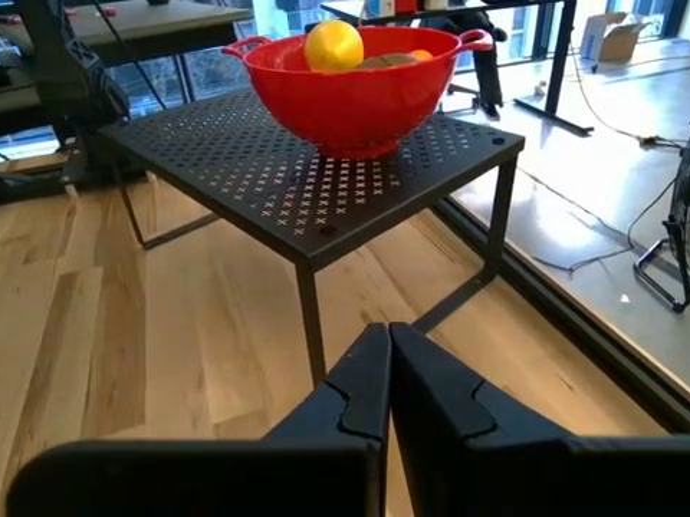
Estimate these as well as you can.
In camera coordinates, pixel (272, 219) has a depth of 28 cm.
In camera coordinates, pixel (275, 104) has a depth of 30 cm.
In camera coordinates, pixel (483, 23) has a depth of 274 cm.
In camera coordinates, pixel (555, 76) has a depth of 300 cm.
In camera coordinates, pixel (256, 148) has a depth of 37 cm.
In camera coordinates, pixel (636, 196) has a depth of 220 cm.
